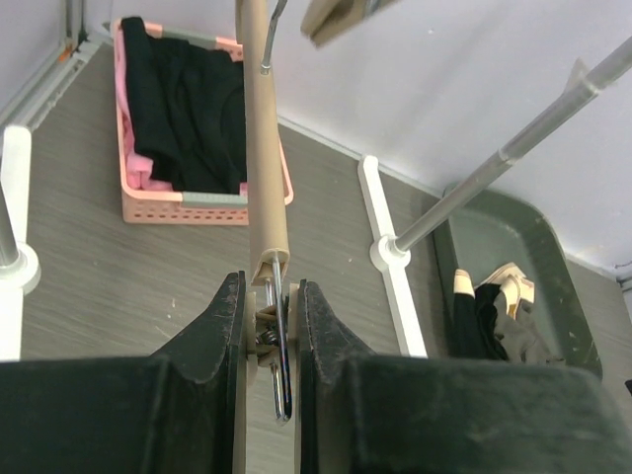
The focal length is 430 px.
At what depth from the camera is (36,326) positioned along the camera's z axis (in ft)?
1.369

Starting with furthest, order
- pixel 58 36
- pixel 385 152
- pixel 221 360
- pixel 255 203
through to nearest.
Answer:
1. pixel 385 152
2. pixel 58 36
3. pixel 255 203
4. pixel 221 360

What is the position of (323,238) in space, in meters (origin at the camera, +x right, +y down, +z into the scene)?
(0.010, 0.002, 0.650)

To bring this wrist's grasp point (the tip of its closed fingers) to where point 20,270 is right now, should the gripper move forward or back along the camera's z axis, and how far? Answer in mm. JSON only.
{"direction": "forward", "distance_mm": 261}

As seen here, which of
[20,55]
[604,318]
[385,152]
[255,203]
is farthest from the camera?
[604,318]

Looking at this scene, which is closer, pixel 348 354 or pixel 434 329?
pixel 348 354

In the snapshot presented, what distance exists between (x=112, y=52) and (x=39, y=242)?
34.8 cm

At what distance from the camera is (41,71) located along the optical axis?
586 millimetres

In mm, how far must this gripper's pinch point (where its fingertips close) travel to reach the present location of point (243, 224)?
448

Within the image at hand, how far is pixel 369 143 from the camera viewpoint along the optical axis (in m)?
0.786

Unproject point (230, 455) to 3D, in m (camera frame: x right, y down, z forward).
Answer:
(-0.014, 0.037, 0.070)

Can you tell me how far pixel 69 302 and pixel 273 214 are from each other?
395mm

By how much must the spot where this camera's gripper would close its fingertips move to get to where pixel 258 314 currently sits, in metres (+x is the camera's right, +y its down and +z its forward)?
(-0.001, 0.004, -0.021)

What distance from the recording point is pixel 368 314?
0.620 metres

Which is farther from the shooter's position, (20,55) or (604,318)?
(604,318)

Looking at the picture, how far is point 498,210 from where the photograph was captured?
2.760 feet

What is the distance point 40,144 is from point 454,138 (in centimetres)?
63.8

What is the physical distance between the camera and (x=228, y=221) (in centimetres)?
56.9

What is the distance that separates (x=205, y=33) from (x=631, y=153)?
711 mm

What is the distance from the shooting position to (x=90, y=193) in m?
0.513

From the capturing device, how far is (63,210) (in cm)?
48.7

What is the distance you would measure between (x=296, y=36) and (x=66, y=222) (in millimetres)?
420

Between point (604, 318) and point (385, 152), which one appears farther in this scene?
point (604, 318)

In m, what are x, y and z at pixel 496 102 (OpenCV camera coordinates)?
(0.279, -0.210, 0.692)

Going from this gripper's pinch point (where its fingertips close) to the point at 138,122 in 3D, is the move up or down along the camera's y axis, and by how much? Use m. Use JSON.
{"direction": "up", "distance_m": 0.146}

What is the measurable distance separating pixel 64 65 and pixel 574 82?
2.152ft

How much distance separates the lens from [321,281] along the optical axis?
2.004 feet
